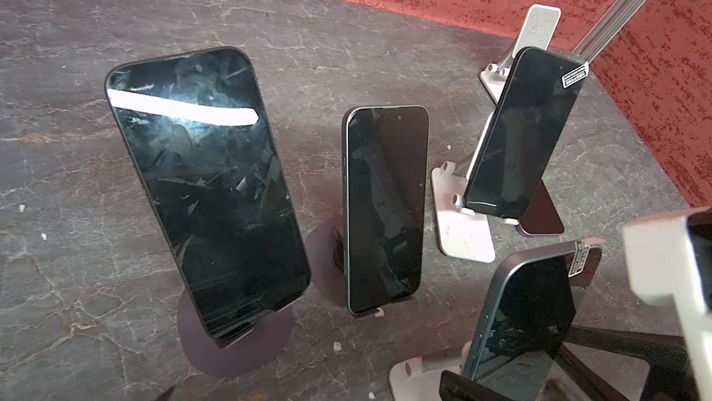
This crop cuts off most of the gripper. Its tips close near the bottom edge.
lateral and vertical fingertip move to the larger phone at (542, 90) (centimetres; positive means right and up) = +15.8, +2.7
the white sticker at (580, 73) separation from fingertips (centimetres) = 33.2
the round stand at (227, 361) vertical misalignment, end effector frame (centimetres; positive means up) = -12.7
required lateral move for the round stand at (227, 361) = left
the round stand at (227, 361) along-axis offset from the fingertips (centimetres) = 11.8
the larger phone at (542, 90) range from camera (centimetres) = 31.6
